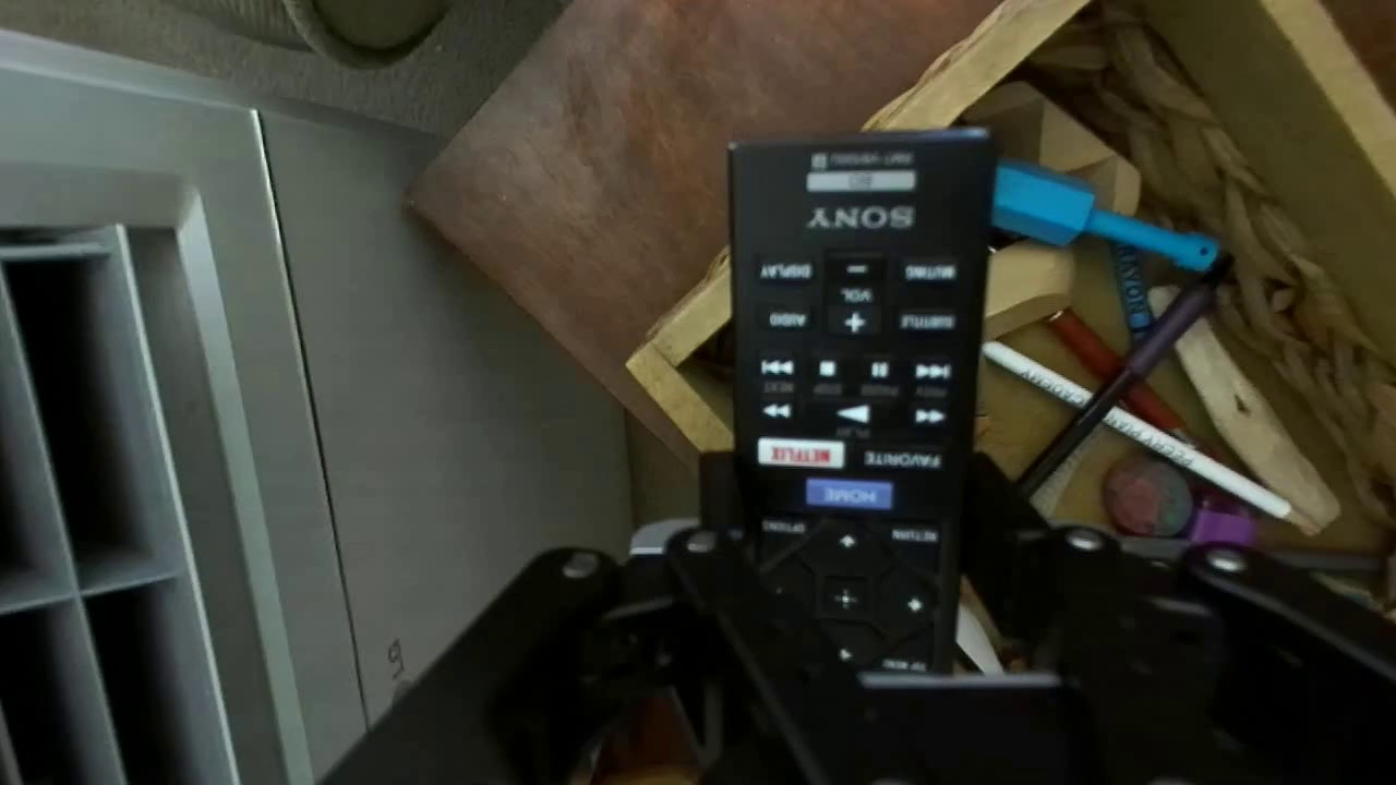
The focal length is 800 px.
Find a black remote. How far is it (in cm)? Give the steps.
Location: (859, 208)
Opposite edges: (735, 400), (974, 400)
Apparent size = 974 - 735 = 239 px
Physical size ≈ 4.3 cm
Distance from the camera = focal length * physical size / apparent size = 800 * 4.3 / 239 = 14.4 cm
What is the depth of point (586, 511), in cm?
65.4
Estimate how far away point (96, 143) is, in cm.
21.2
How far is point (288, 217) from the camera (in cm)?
28.0
